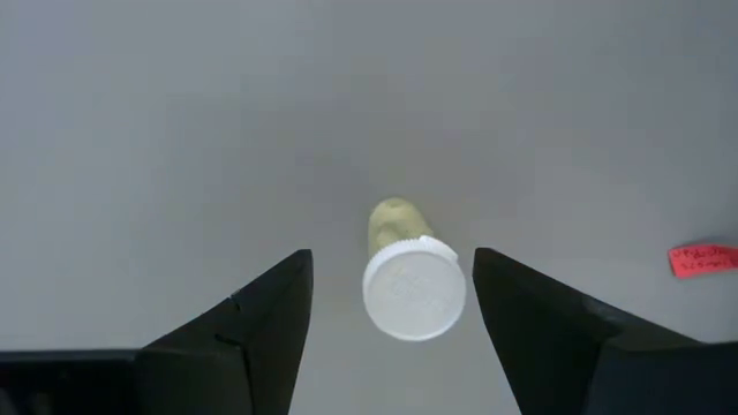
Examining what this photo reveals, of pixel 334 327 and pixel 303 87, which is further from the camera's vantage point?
pixel 334 327

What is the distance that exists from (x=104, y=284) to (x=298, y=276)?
126mm

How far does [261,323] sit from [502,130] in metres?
0.120

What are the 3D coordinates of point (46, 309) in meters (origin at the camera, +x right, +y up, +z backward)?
(-0.144, -0.045, -0.165)

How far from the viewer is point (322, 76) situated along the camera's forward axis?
0.140 m

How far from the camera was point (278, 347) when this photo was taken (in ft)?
0.237

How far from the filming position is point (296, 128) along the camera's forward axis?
0.146 meters

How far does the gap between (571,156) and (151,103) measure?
166 mm

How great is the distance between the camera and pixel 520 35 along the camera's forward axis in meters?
0.137

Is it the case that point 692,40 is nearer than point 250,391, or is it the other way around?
point 250,391

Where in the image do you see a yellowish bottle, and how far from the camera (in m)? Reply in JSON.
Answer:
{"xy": [406, 273], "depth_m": 0.093}

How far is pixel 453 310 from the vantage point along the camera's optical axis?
0.315 feet

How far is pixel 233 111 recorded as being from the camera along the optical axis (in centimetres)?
14.3

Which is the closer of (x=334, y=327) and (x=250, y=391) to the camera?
(x=250, y=391)

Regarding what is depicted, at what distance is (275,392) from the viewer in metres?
0.072

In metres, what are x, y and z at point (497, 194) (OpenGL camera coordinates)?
(0.053, 0.006, -0.154)

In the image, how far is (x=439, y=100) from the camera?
0.143m

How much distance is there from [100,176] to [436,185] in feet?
0.444
